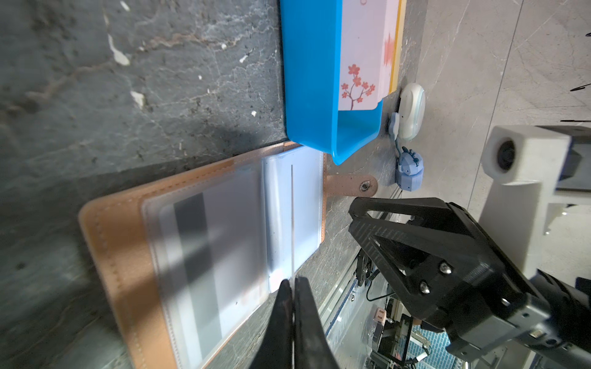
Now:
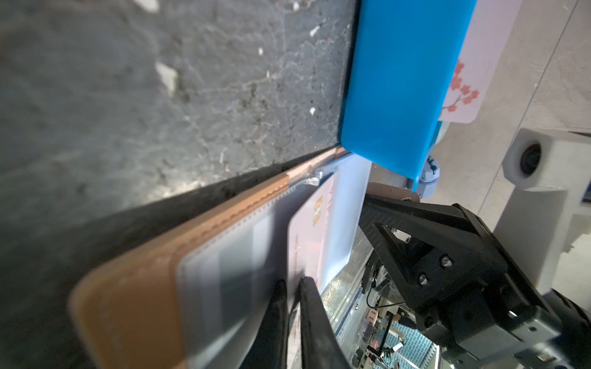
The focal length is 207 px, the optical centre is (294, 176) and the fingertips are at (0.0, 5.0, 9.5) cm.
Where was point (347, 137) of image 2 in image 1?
[292, 132]
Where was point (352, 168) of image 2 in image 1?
[303, 158]
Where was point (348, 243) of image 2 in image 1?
[315, 224]
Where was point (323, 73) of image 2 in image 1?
[258, 86]
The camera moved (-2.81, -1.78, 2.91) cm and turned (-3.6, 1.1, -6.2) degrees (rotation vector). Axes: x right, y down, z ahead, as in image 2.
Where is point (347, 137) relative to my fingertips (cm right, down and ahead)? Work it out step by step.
Same point in image 1: (292, 132)
Lens distortion: small
Without the rotation = (292, 132) rotated by (3.6, -1.1, 6.2) degrees = (294, 118)
Parallax in x = 294 - 347 = -53 px
Pixels from centre = 294 - 294 = 0 px
Depth = (focal length * move right - pixels from centre * move ahead) / parallax = (207 * (-2.81) - 0 * 2.91) / (-53) = (-581.67 - 0) / (-53) = -581.67 / (-53) = 11.0 cm
Right of the camera: about 2.8 cm
Down from the camera: about -1.9 cm
Offset = (right, down, depth) - fingertips = (2.8, -1.9, 11.0) - (0.0, 5.0, 9.5) = (2.8, -6.9, 1.5) cm
Would closing now pinch that exact spot? no
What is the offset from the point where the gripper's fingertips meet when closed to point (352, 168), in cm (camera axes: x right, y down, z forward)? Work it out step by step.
Same point in image 1: (303, 158)
Lens distortion: small
Without the rotation = (303, 158) rotated by (3.6, -1.1, 6.2) degrees = (302, 146)
Parallax in x = 302 - 352 = -50 px
Pixels from centre = 302 - 294 = 8 px
Depth = (focal length * move right - pixels from centre * move ahead) / parallax = (207 * (-2.81) - 8 * 2.91) / (-50) = (-581.67 - 23.28) / (-50) = -604.95 / (-50) = 12.1 cm
Right of the camera = (x - centre x) * depth / focal length = (352 - 294) * 12.1 / 207 = 3.4 cm
Down from the camera = (y - centre y) * depth / focal length = (168 - 176) * 12.1 / 207 = -0.5 cm
Offset = (right, down, depth) - fingertips = (3.4, -0.5, 12.1) - (0.0, 5.0, 9.5) = (3.4, -5.5, 2.6) cm
Would closing now pinch that exact spot? no
